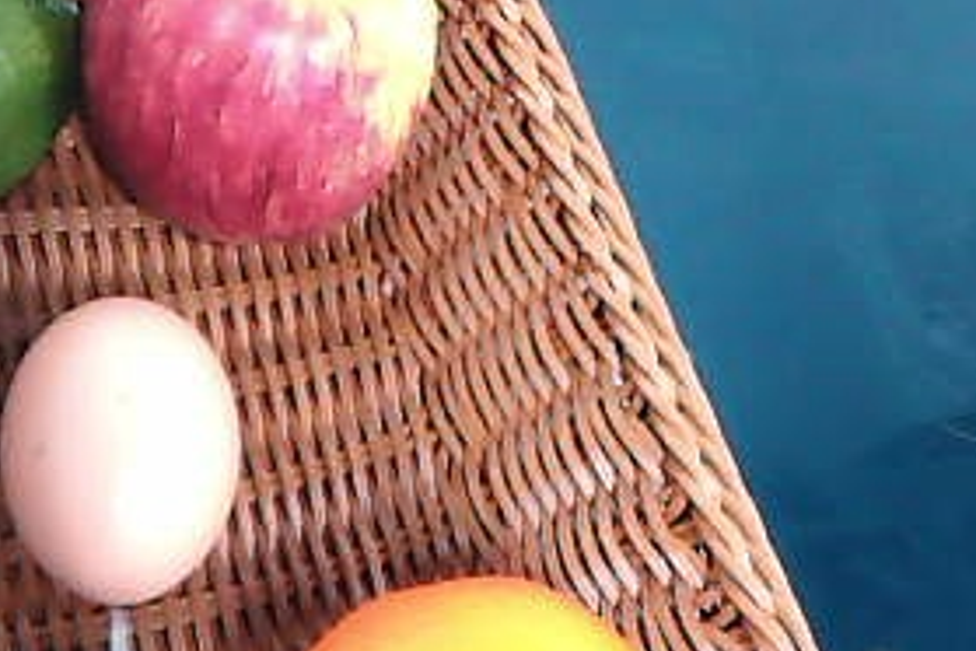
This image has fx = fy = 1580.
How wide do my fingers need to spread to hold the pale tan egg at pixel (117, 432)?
The span of the pale tan egg at pixel (117, 432) from edge to edge is 42 millimeters.
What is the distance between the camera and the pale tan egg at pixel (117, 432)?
Seen from the camera, the pale tan egg at pixel (117, 432) lies at a depth of 283 millimeters.
